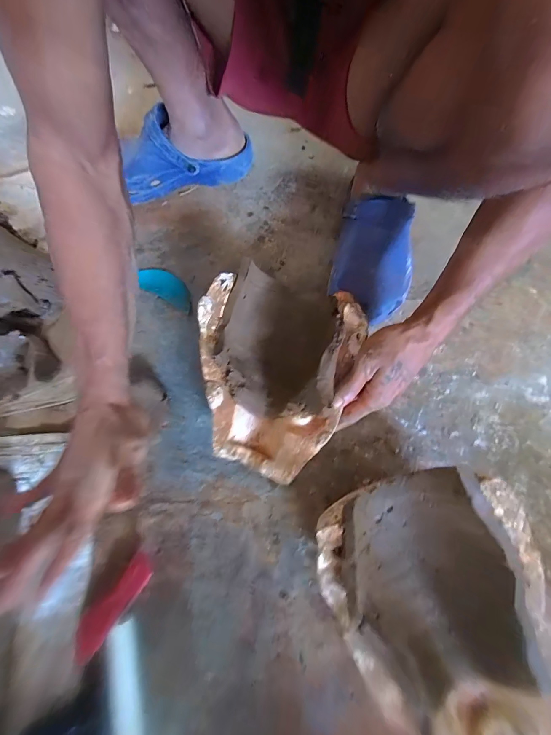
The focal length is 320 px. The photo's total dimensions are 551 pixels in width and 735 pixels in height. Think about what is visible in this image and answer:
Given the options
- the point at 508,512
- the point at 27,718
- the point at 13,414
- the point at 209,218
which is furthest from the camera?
the point at 209,218

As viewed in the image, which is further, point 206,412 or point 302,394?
point 206,412

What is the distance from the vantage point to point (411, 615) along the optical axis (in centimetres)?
30.8

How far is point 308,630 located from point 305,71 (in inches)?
24.52

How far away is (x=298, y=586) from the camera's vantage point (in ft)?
1.194

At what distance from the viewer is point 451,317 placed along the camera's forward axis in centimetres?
31.5

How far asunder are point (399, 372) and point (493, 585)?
0.205 meters

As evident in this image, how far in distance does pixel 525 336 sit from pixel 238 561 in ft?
1.630

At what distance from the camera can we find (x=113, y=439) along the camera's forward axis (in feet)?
0.945

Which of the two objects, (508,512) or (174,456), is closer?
(508,512)

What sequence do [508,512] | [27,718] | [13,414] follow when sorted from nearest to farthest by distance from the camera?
1. [508,512]
2. [27,718]
3. [13,414]

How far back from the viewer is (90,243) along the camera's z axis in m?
0.310

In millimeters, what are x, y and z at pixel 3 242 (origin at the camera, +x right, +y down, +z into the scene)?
(-353, -161, 411)

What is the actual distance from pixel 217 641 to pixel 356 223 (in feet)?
1.734

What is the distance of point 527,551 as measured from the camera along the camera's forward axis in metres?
0.284

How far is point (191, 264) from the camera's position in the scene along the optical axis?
0.516 meters

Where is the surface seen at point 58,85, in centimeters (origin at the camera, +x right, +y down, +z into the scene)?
(-15.6, -20.3, 22.9)

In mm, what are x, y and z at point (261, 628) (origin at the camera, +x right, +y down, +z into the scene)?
(-15, 291, 354)

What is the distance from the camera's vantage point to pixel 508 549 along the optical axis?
11.08 inches

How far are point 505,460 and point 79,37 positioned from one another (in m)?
0.572

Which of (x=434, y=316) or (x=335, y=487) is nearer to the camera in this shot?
(x=434, y=316)

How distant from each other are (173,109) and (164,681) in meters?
0.688

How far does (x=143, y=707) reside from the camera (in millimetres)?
318
